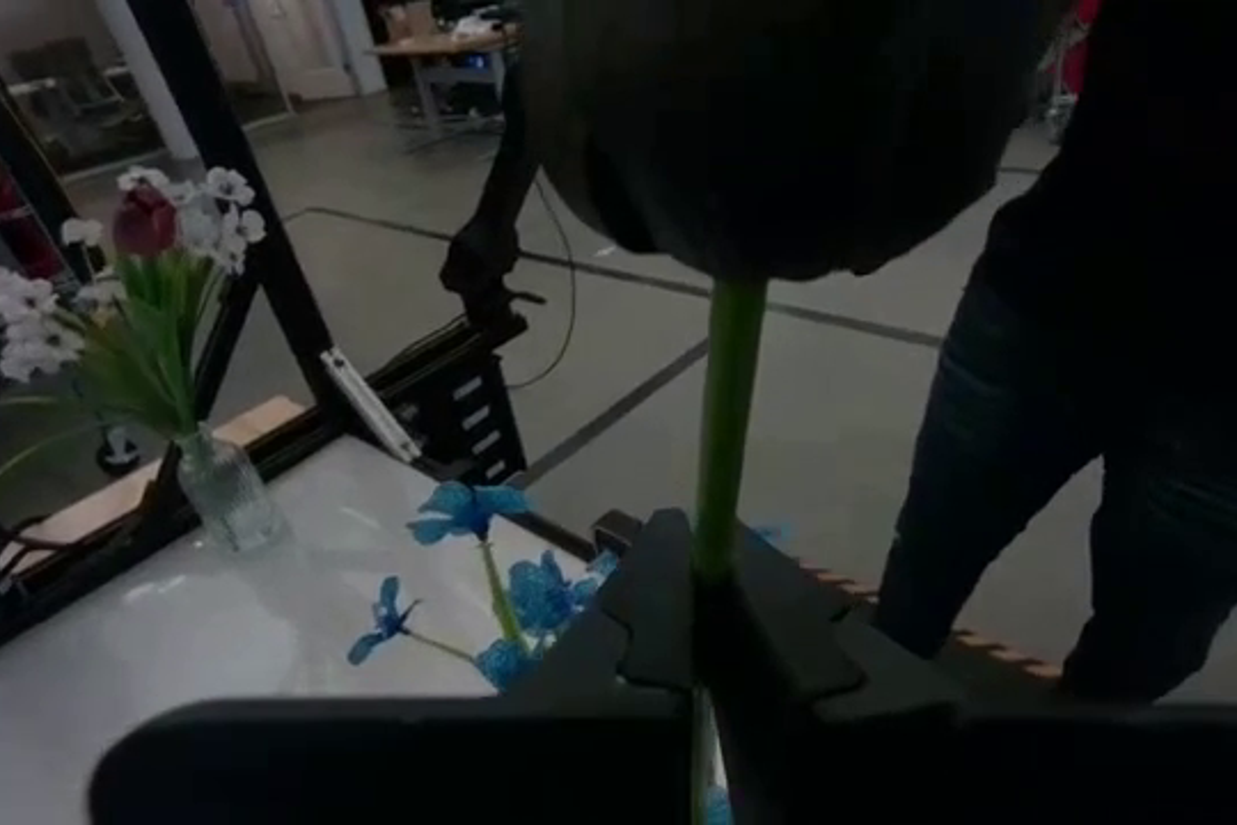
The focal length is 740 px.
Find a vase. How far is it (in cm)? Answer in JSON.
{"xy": [218, 480], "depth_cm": 67.6}
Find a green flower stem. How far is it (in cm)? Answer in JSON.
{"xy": [454, 651], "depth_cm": 55.9}
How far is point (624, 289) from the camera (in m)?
3.11
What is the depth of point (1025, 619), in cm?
147.2
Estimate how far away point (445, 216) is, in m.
4.19
